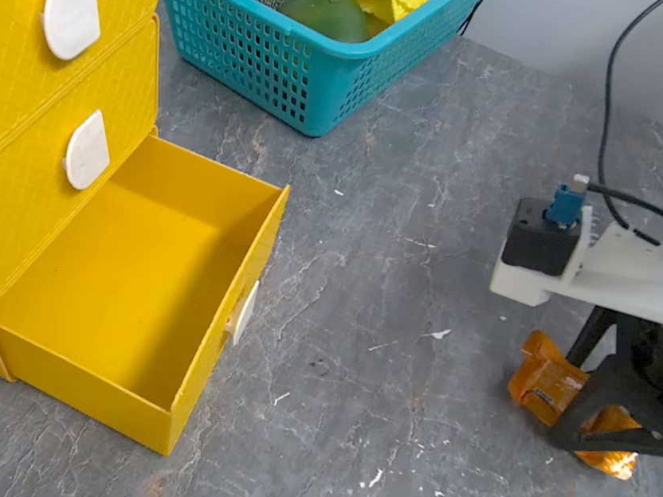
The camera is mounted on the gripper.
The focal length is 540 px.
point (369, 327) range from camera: 16.0 inches
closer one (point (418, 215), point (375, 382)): Point (375, 382)
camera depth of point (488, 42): 31.0 inches
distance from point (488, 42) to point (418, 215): 14.8 inches
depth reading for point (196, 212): 16.5 inches
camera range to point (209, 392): 13.3 inches
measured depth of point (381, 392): 14.7 inches
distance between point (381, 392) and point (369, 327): 2.0 inches
